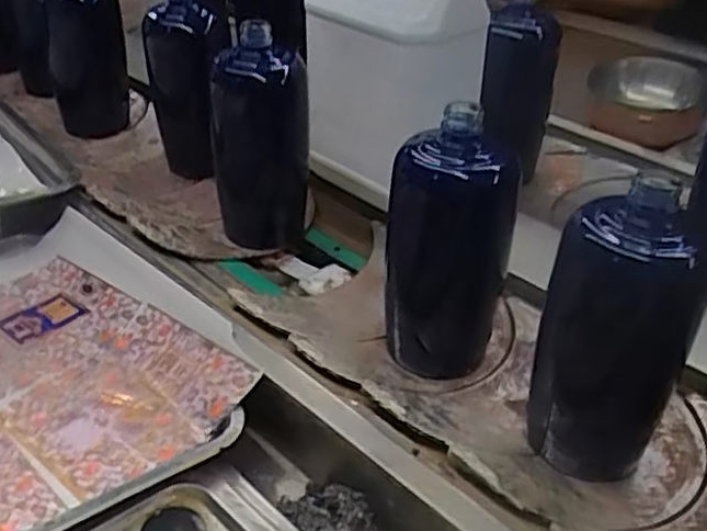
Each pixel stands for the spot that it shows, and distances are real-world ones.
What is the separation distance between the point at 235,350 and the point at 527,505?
224mm

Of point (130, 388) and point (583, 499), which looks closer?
point (583, 499)

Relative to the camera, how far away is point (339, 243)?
0.71 meters

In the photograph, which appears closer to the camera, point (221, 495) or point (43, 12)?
point (221, 495)

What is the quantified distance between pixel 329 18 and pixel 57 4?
1.080 feet

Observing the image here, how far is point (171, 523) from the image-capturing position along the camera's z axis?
1.578ft

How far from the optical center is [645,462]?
515mm

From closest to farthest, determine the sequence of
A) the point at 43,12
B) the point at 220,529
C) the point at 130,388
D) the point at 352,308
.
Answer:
1. the point at 220,529
2. the point at 130,388
3. the point at 352,308
4. the point at 43,12

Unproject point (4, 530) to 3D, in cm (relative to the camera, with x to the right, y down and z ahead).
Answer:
(-20.2, 15.4, 45.5)

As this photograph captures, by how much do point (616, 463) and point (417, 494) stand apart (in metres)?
0.13

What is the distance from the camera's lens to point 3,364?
1.921 feet

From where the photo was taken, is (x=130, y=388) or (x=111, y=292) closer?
(x=130, y=388)

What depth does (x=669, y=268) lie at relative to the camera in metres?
0.43

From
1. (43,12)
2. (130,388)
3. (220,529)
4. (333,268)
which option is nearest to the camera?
(220,529)

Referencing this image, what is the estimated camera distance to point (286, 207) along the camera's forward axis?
0.72 metres

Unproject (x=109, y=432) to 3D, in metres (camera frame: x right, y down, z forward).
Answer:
(-0.166, 0.113, 0.533)

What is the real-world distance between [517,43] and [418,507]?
489 millimetres

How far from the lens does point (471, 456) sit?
495 millimetres

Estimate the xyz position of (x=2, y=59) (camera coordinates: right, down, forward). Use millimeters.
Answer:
(-453, -265, 1000)

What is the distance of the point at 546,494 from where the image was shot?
0.48 meters

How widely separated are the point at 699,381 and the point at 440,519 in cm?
23.7

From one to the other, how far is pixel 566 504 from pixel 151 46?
1.833ft

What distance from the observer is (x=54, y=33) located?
84.8 cm
